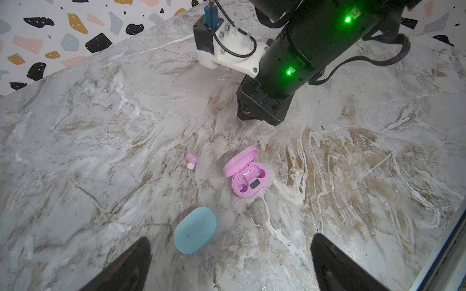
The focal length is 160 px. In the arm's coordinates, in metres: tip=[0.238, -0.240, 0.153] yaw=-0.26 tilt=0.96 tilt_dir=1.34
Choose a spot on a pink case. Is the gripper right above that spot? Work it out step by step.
Pink case: pixel (250, 173)
Going straight down, the gripper lands at: (232, 247)
Error right in the picture ≈ 0.027 m
Error up in the picture ≈ 0.091 m
Picture right, in the arm's axes = (cos(yaw), sin(yaw)) = (cos(-0.26), sin(-0.26)) = (0.966, -0.257)
Picture up, in the arm's axes = (-sin(yaw), cos(yaw)) = (0.257, 0.966)
Move = error right × picture right + error up × picture up = 0.027 × (0.966, -0.257) + 0.091 × (0.257, 0.966) = (0.049, 0.081) m
New position = tip + move = (0.238, -0.240) + (0.049, 0.081) = (0.287, -0.159) m
Length of the move = √(0.049² + 0.081²) = 0.095 m
Lined up (within 0.02 m)? 0.095 ≥ 0.02, so no
